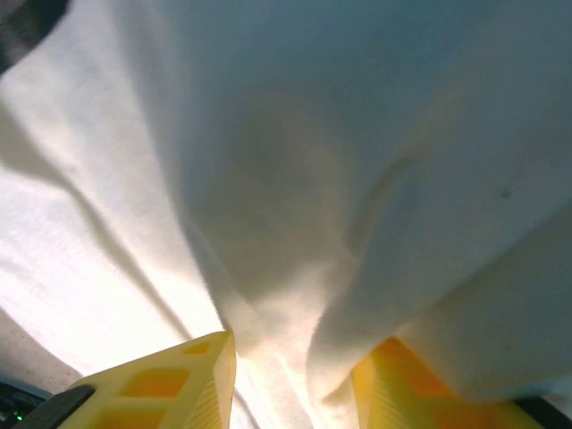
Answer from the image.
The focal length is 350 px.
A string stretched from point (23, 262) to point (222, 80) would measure 0.121 m.
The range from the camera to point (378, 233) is 0.070 m.
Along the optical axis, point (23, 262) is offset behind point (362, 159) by 0.069 m.
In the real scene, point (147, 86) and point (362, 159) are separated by 0.046 m, point to point.
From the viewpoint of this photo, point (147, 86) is 0.071 m away.
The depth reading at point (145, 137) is 0.080 m.
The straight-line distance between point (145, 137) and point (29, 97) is 0.030 m.
